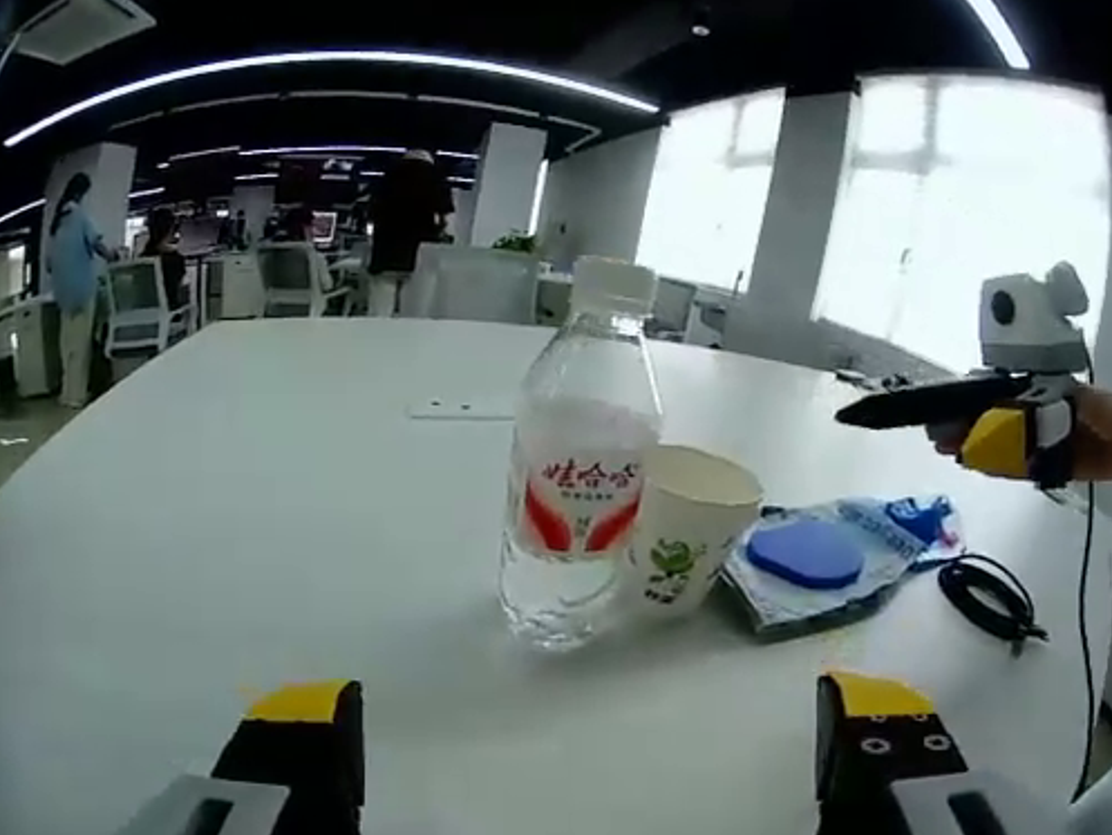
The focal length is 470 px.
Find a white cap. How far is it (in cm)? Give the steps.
Position in the image: (611, 285)
Edges: (574, 282), (655, 288)
Apparent size = sqrt((655 - 574)^2 + (288 - 282)^2) = 81 px
Physical size ≈ 2.9 cm
Depth = focal length * physical size / apparent size = 470 * 2.9 / 81 = 16.8 cm
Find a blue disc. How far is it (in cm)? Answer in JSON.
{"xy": [811, 554], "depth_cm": 31.3}
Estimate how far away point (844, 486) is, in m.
0.492
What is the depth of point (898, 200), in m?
1.943
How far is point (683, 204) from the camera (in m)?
3.794
